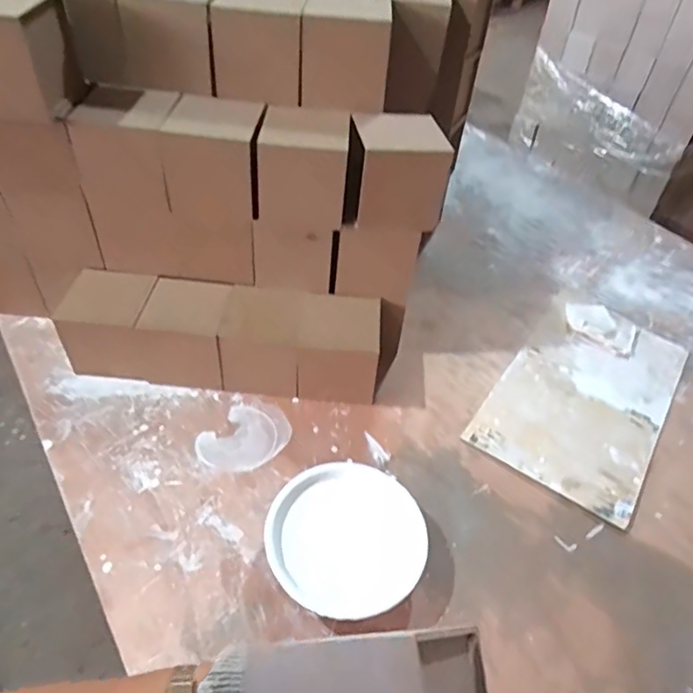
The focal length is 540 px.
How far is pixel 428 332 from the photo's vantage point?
897 mm

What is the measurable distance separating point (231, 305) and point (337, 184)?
0.225 metres

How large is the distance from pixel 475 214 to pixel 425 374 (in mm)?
497

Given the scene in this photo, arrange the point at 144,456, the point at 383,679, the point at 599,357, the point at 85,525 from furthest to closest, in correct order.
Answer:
the point at 599,357 > the point at 144,456 > the point at 85,525 > the point at 383,679

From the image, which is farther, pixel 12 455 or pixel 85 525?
pixel 12 455

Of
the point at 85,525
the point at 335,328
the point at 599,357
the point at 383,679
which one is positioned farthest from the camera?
the point at 599,357

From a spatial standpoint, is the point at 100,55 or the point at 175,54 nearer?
the point at 100,55

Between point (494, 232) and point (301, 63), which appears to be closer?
point (301, 63)

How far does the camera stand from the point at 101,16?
0.649 m

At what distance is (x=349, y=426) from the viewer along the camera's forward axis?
2.494ft

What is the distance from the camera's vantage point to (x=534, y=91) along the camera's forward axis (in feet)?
6.955

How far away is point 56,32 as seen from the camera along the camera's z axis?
2.023 ft

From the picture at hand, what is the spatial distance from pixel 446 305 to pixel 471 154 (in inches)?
22.99

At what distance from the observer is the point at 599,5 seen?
1857 mm

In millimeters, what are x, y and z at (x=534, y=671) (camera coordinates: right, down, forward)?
(194, 336, 563)

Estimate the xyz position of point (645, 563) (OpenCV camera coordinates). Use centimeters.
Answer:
(35.4, 25.8, 64.7)

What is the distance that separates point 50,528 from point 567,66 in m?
2.234

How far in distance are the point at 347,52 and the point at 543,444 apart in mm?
579

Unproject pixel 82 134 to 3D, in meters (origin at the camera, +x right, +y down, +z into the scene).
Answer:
(-0.322, -0.258, 0.665)

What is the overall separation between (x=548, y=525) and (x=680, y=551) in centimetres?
15.6

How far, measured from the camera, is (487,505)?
0.692 m

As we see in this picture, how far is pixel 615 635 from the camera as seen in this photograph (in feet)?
1.928

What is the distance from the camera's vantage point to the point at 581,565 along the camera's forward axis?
0.642m
